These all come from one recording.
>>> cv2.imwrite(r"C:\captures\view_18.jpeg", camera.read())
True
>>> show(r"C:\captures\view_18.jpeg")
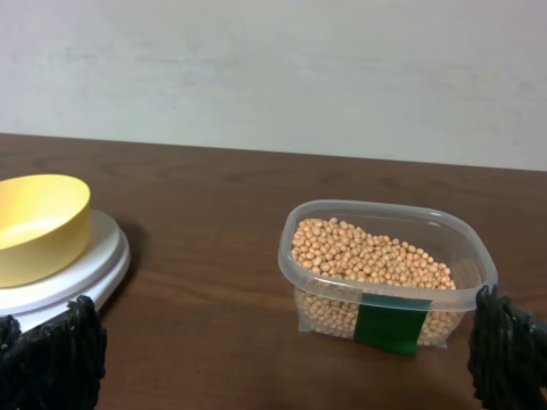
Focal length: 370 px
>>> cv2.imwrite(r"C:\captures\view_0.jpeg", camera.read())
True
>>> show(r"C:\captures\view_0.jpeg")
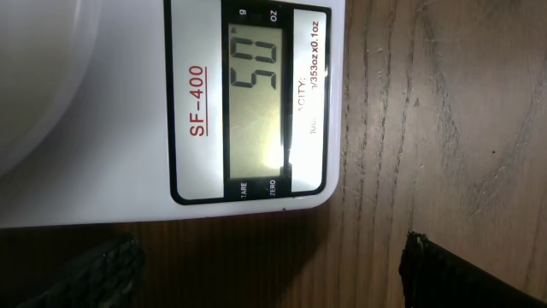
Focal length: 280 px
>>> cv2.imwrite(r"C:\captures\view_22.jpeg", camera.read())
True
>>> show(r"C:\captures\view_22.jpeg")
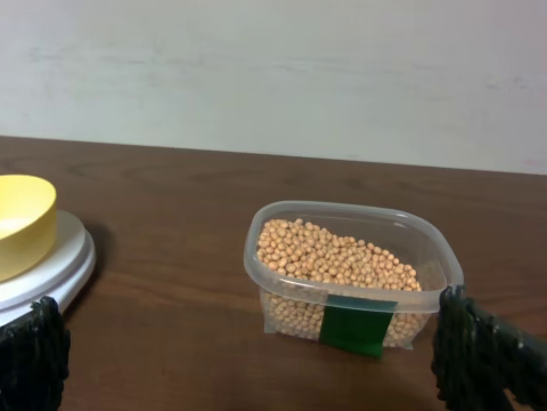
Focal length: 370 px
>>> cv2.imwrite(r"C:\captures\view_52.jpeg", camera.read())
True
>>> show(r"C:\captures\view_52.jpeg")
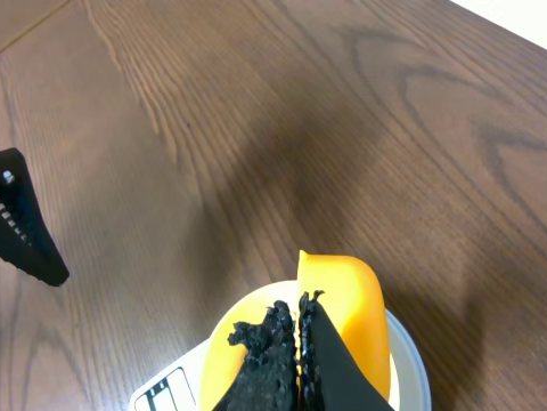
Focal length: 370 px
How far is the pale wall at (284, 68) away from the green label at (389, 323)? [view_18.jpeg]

41 centimeters

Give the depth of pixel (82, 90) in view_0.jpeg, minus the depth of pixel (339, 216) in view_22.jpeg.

-25 centimeters

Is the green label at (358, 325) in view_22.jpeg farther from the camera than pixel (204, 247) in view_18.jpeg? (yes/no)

no

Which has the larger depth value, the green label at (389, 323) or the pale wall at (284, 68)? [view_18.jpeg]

the pale wall

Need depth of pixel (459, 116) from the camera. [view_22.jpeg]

57 centimeters

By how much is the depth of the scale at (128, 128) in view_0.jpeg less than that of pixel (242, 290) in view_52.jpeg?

25 centimeters

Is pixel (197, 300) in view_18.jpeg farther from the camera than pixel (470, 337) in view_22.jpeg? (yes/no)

yes

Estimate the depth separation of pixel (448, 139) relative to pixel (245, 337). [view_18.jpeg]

27 centimeters

